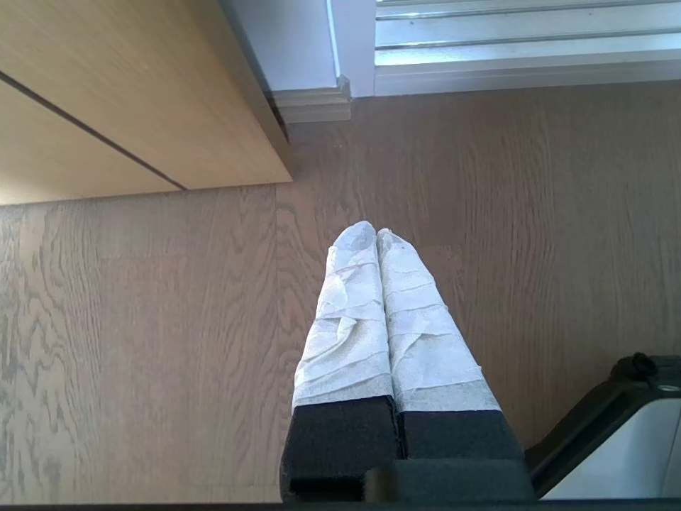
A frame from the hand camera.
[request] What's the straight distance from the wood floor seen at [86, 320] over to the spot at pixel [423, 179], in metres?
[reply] It comes to 0.525 m.
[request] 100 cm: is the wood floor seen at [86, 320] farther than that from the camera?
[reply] no
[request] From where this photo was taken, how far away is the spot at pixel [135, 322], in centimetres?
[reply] Approximately 64.7 cm.
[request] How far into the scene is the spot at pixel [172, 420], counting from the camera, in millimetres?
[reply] Roughly 633 mm.
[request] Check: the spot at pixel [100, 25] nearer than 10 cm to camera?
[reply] no
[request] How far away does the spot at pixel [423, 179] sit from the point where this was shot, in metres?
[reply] Estimated at 0.665 m.
